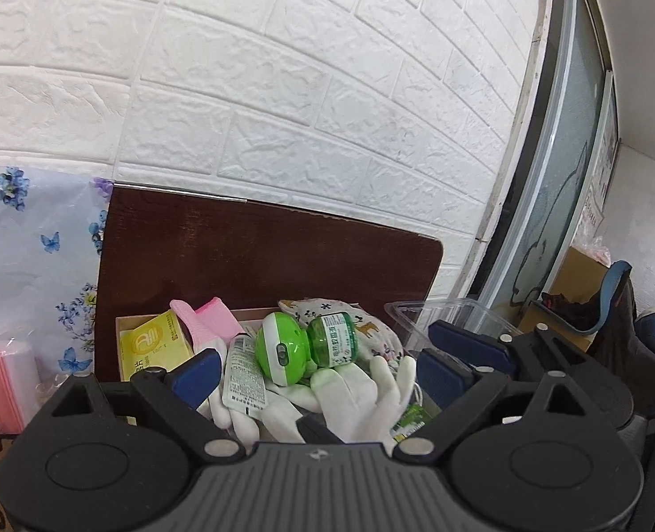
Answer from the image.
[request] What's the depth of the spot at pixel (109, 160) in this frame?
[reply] Approx. 23.6 centimetres.
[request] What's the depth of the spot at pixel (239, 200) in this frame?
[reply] Approx. 30.2 centimetres.
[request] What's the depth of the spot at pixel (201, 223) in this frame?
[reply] Approx. 28.7 centimetres.
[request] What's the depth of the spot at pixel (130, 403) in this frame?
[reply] Approx. 7.8 centimetres.
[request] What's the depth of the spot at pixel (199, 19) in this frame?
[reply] Approx. 22.2 centimetres.
